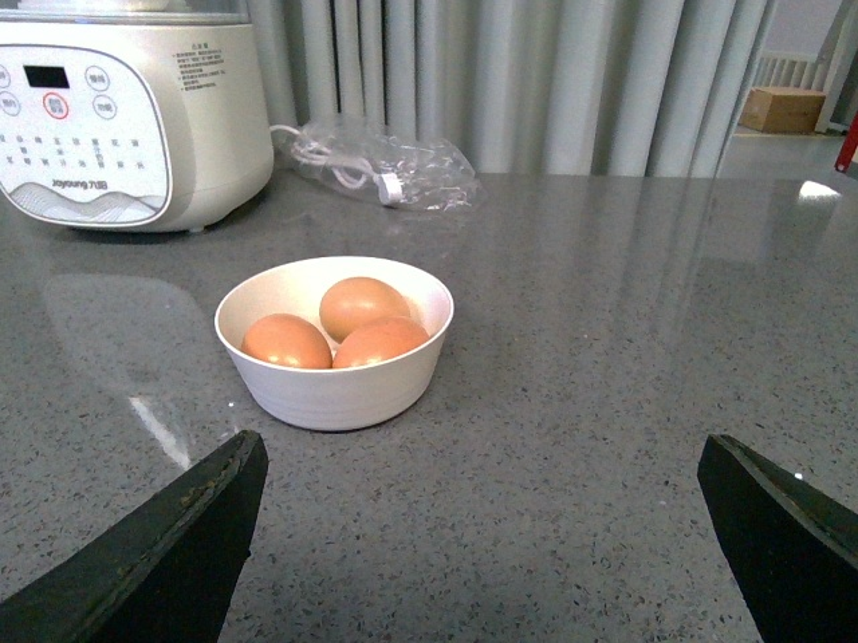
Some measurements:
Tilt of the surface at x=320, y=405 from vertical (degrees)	16
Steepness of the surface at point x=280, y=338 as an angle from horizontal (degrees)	13
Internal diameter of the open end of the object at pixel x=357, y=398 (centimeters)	11
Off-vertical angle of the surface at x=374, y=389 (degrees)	15
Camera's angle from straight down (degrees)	60
